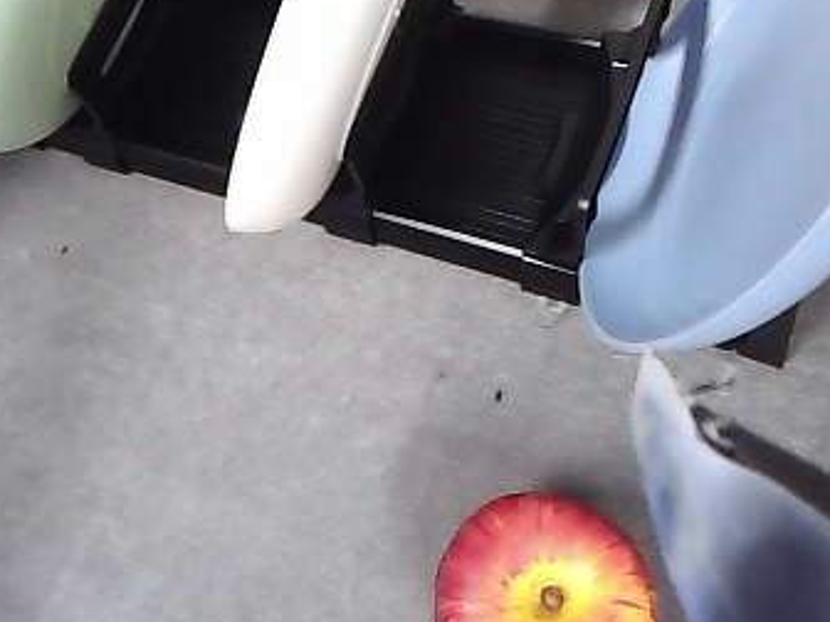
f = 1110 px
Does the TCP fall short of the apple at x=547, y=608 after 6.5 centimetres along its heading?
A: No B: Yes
B: Yes
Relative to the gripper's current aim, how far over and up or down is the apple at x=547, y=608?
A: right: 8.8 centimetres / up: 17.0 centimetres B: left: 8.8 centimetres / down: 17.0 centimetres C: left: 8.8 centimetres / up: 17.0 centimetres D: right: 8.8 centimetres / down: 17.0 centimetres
D: right: 8.8 centimetres / down: 17.0 centimetres
